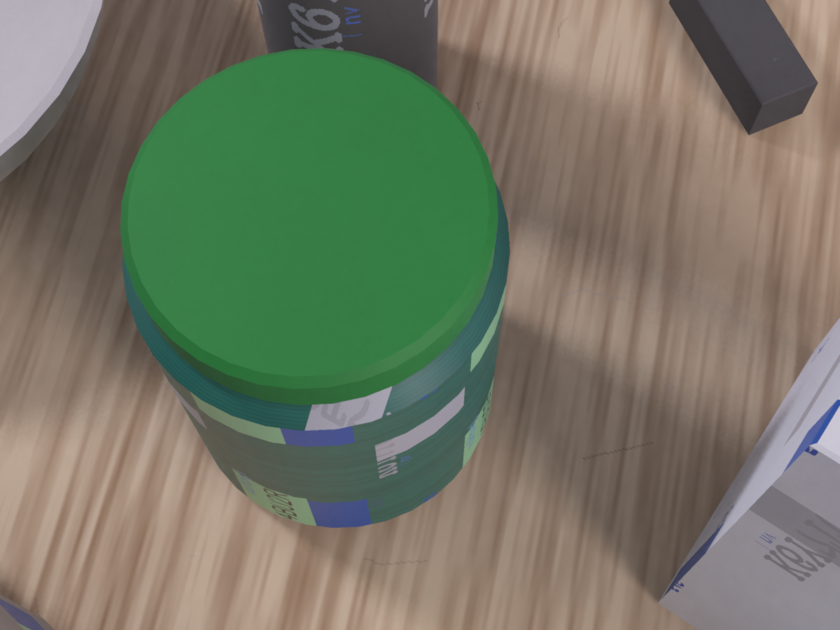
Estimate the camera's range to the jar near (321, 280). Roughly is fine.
approx. 28 cm
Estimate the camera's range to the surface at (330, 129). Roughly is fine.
approx. 29 cm
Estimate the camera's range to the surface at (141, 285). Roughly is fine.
approx. 28 cm
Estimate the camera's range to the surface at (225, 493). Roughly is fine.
approx. 39 cm
